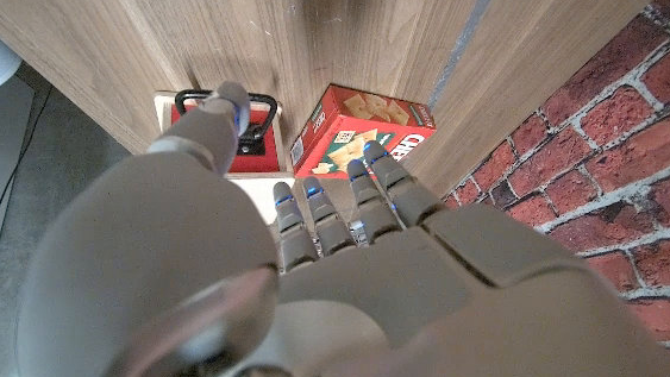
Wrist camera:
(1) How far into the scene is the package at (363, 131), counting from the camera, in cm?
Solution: It's 38.2 centimeters away.
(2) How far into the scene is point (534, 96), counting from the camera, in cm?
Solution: It's 53.6 centimeters away.
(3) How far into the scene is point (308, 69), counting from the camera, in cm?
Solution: It's 32.7 centimeters away.
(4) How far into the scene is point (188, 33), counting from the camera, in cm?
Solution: It's 25.2 centimeters away.
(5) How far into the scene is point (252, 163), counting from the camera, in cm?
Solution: It's 31.6 centimeters away.
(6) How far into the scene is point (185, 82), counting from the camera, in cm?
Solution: It's 29.7 centimeters away.
